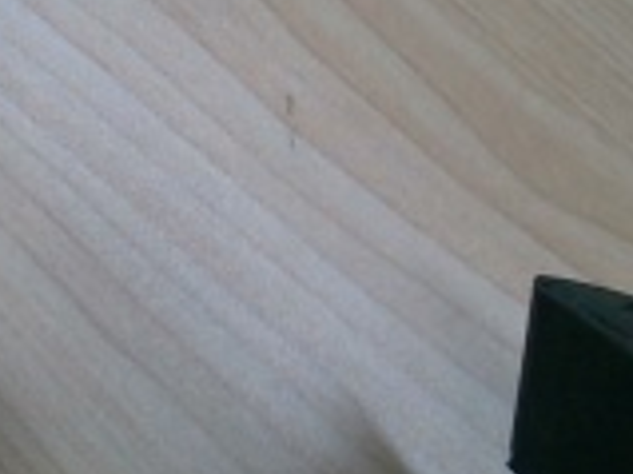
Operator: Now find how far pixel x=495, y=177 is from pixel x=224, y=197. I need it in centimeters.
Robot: It's about 4.5 cm.
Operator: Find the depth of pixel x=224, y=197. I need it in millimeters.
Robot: Roughly 129 mm from the viewpoint.
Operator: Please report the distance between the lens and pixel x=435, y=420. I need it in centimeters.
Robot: I'd estimate 12.5 cm.
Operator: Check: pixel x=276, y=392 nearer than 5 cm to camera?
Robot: no
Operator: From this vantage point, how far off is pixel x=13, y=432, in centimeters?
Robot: About 10.5 cm.
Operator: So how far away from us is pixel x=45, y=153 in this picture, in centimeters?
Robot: Looks like 12.2 cm.
